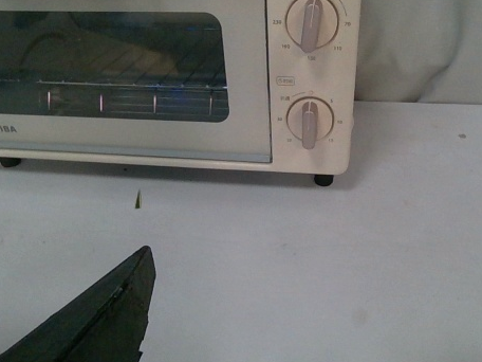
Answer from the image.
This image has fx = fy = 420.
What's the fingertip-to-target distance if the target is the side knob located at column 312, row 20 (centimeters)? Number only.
21.5
